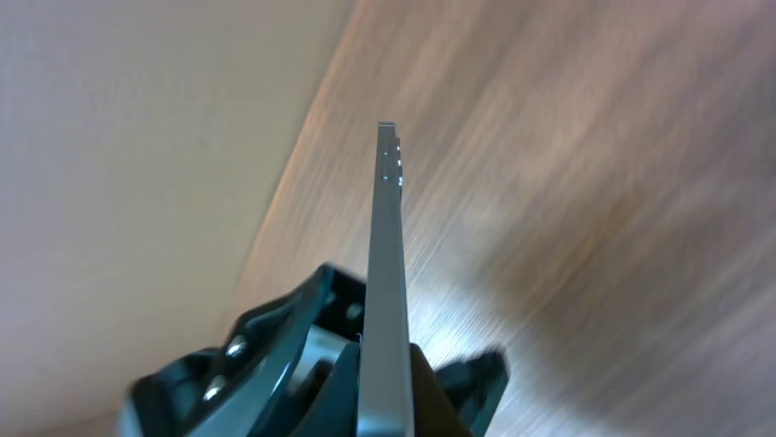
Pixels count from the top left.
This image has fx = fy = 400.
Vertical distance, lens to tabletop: 30 cm.
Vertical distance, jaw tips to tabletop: 24 cm.
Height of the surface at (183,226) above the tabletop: 12 cm.
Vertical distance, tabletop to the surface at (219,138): 11 cm.
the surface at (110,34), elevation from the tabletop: 24 cm.
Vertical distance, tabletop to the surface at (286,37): 7 cm.
